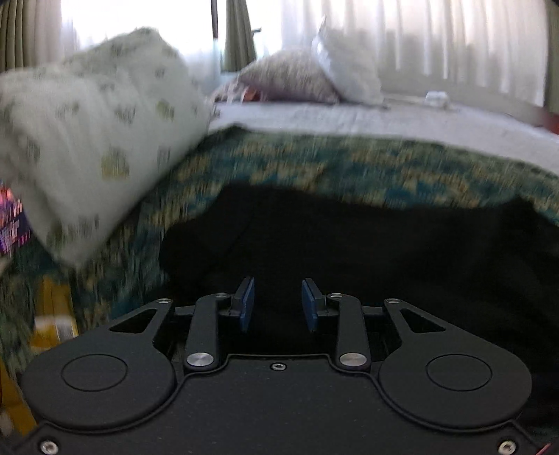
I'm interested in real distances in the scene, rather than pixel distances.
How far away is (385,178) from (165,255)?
11.61 inches

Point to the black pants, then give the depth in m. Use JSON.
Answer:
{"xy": [349, 242], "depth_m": 0.210}

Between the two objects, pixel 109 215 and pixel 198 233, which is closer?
pixel 198 233

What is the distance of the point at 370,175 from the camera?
0.350 m

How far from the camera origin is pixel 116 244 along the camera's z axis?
25.0cm

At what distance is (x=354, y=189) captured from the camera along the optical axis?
0.318m

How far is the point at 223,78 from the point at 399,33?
1126 millimetres

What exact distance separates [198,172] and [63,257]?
9.71 inches

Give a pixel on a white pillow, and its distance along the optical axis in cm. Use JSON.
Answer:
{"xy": [349, 67], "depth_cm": 80.3}

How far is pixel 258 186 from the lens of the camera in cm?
25.9

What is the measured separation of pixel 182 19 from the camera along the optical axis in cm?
106.5

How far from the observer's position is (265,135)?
548mm

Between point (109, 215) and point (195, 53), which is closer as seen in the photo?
point (109, 215)

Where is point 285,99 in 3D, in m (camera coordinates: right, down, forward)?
(0.033, -0.475, 0.954)

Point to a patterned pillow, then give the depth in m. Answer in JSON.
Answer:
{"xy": [290, 77], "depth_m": 0.886}

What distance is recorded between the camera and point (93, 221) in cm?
23.1

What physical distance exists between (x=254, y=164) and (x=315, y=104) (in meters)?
0.593

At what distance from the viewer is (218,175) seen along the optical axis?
0.383 meters

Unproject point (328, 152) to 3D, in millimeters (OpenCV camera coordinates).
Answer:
(88, -117, 433)
